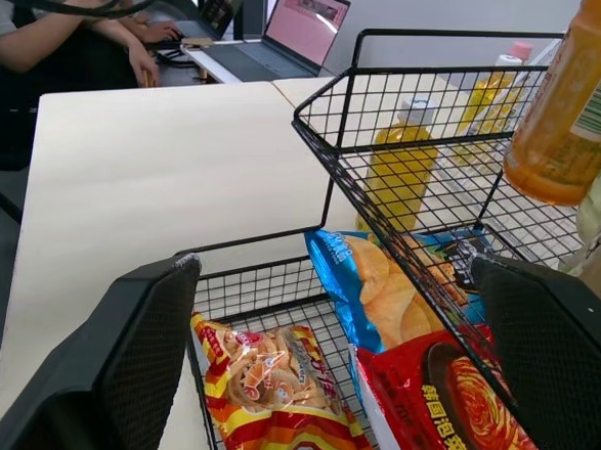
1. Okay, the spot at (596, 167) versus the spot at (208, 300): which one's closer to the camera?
The spot at (596, 167) is the nearer one.
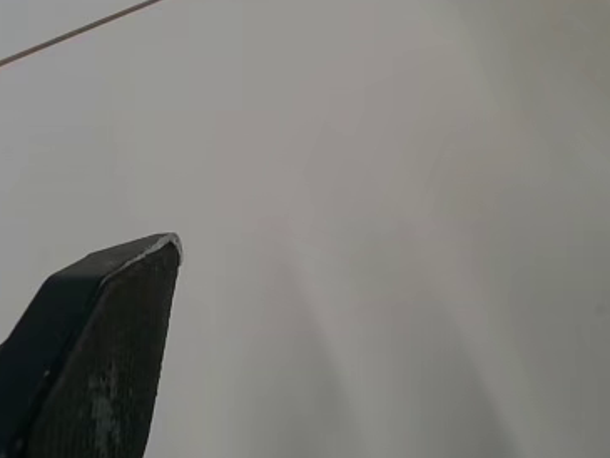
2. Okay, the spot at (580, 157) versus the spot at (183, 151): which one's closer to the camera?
The spot at (580, 157) is the nearer one.
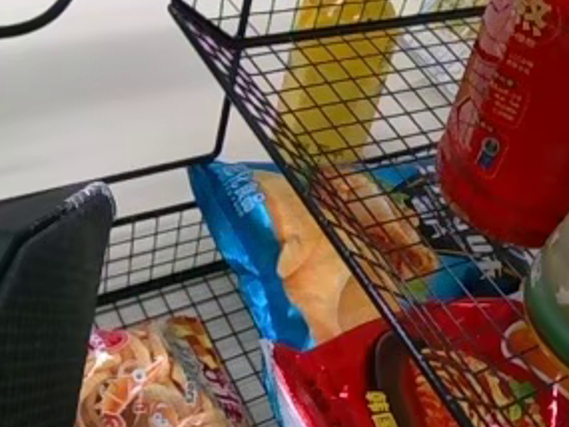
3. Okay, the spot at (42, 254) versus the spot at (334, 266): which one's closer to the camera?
The spot at (42, 254) is the nearer one.
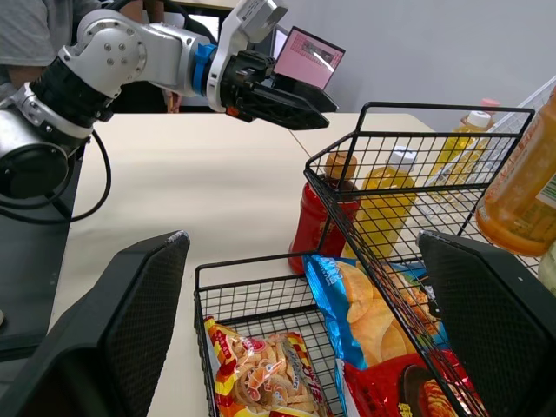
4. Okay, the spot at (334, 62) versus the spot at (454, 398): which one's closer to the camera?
The spot at (454, 398) is the nearer one.
